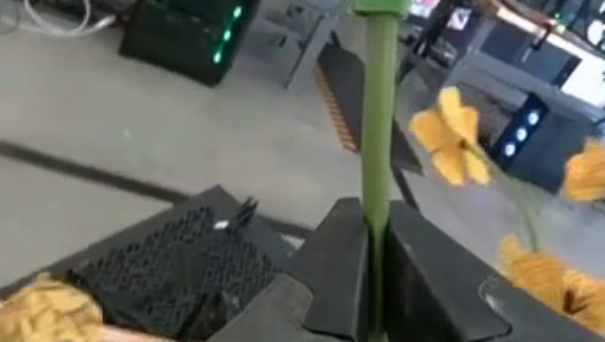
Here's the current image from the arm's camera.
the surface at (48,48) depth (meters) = 2.24
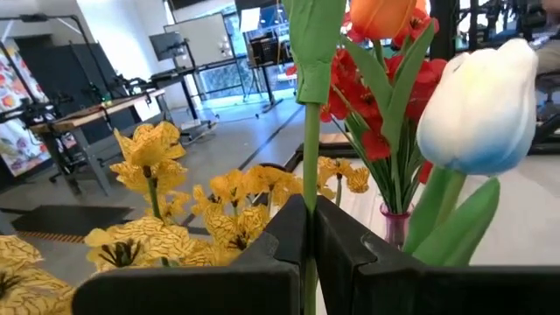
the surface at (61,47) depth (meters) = 2.91
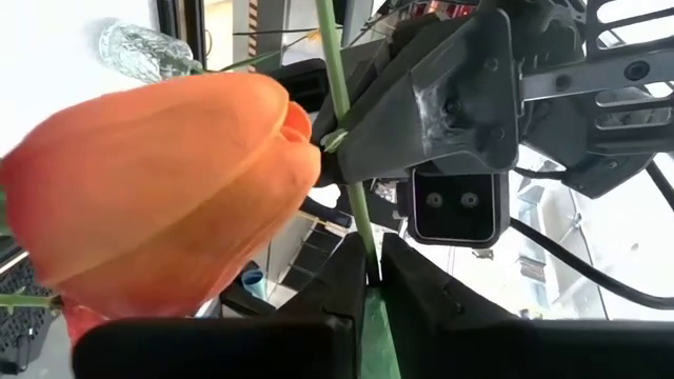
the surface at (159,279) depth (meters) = 0.07
